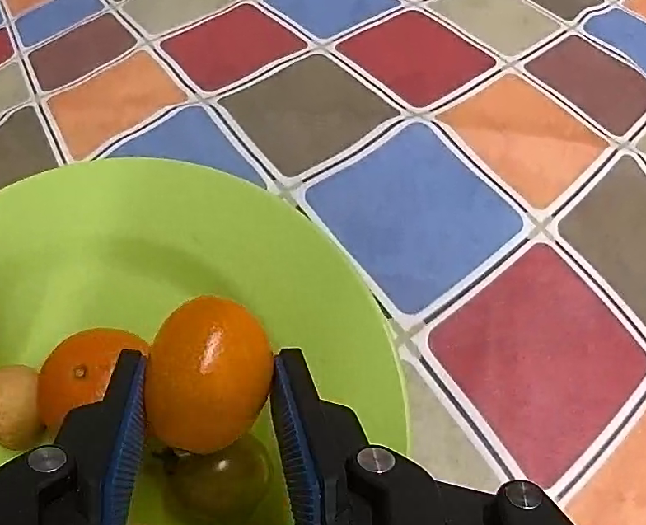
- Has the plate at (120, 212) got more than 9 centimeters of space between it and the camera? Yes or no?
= yes
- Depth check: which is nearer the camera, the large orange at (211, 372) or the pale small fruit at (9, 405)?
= large orange
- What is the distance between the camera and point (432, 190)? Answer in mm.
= 204
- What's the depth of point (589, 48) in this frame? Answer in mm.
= 261
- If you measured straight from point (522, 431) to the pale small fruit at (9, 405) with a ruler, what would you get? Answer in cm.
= 16.2
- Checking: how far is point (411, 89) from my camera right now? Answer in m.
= 0.239
